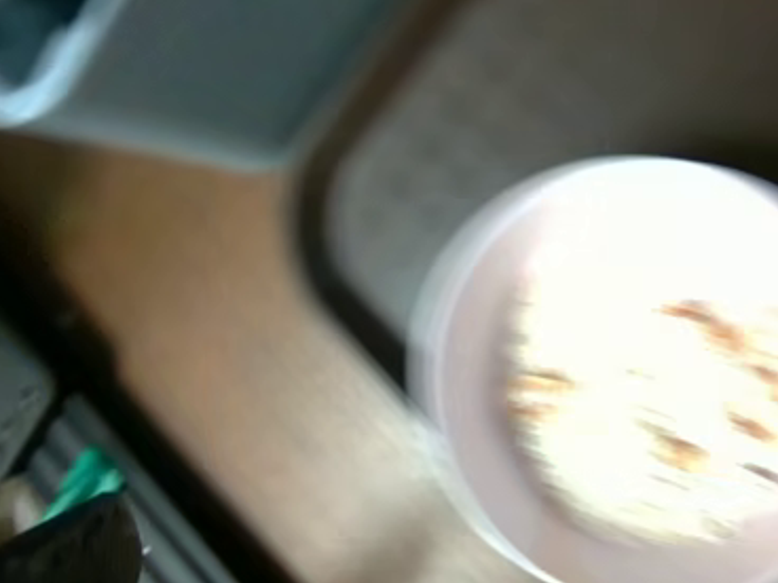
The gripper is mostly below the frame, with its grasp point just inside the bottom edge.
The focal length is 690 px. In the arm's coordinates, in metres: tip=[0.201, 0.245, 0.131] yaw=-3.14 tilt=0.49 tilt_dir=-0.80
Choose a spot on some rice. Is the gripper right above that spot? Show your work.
Rice: pixel (645, 404)
Spot straight below the gripper: (608, 387)
Error right in the image ≈ 0.011 m
Error up in the image ≈ -0.005 m
Image right, in the arm's axes = (cos(yaw), sin(yaw)) = (cos(-3.14), sin(-3.14)) = (-1.000, -0.002)
Image up, in the arm's axes = (-sin(yaw), cos(yaw)) = (0.002, -1.000)
Move = error right × image right + error up × image up = 0.011 × (-1.000, -0.002) + (-0.005) × (0.002, -1.000) = (-0.011, 0.005) m
New position = tip + move = (0.201, 0.245) + (-0.011, 0.005) = (0.190, 0.250) m
Distance to move = √((-0.011)² + 0.005²) = 0.012 m
Lined up (within 0.02 m)? 0.012 < 0.02, so yes
